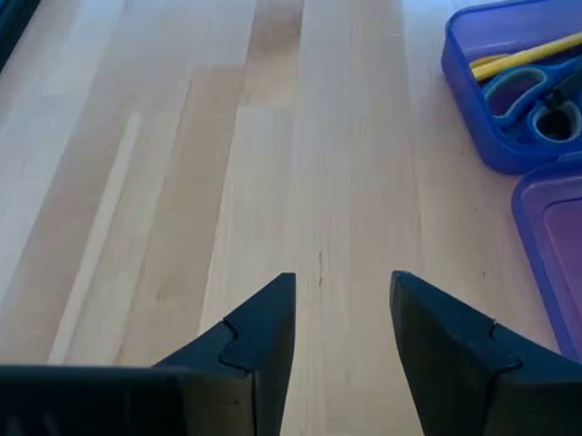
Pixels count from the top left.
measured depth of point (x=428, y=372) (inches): 3.1
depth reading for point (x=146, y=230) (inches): 11.3
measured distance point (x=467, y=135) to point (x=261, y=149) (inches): 6.3
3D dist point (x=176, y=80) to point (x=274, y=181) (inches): 5.9
